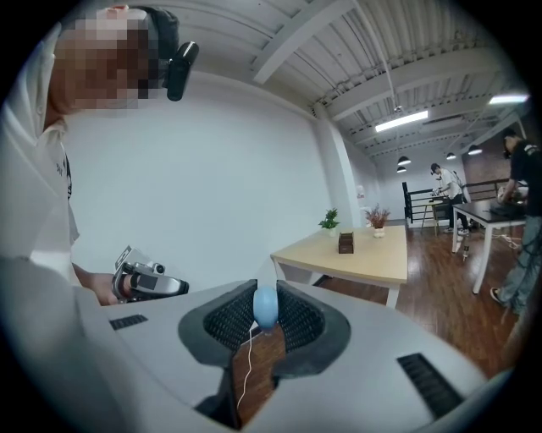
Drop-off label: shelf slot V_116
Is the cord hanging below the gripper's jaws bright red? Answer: No, the cord is white.
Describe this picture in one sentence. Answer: A fisheye view from a gripper shows its dark jaws around a light blue object with a white cord, with a person wearing headgear on the left and a room with tables, plants and other people beyond.
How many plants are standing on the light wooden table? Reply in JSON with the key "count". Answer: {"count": 2}
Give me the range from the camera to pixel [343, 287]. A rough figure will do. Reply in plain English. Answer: The image puts pixel [343, 287] at a depth of 1367 mm.
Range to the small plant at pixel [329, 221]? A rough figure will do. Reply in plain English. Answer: From the look of it, the small plant at pixel [329, 221] is 1210 mm from the camera.
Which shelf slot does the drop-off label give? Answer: The drop-off label gives shelf slot V_116.
